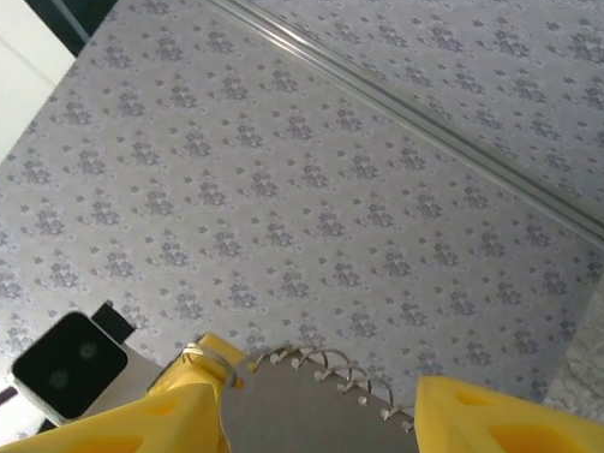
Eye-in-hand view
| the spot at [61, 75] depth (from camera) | 252.3cm |
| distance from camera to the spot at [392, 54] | 71.0cm |
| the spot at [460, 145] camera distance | 80.1cm |
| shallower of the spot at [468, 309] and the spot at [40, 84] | the spot at [468, 309] |
